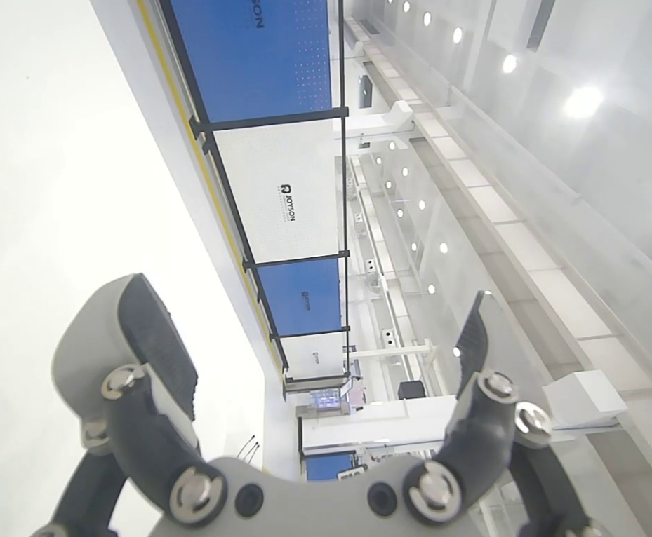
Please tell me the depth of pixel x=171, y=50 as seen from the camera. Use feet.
5.2 ft
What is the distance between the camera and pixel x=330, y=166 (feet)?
6.4 ft
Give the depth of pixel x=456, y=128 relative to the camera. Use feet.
15.1 ft
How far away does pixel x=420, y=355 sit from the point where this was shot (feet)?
15.0 ft
